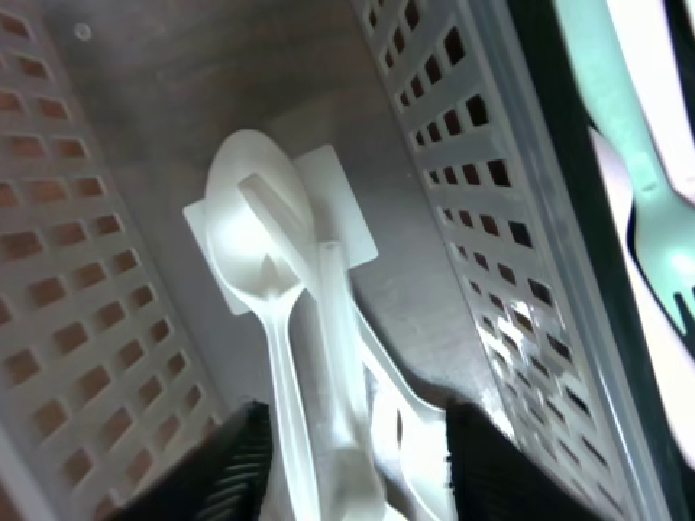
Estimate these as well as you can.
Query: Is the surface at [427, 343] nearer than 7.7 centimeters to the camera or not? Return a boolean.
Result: False
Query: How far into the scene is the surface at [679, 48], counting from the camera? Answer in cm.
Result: 15.6
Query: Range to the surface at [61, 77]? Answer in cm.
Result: 16.3
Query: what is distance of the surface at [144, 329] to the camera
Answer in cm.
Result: 15.5
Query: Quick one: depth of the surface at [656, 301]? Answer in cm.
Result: 17.4
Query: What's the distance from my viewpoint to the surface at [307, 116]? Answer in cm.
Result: 16.7
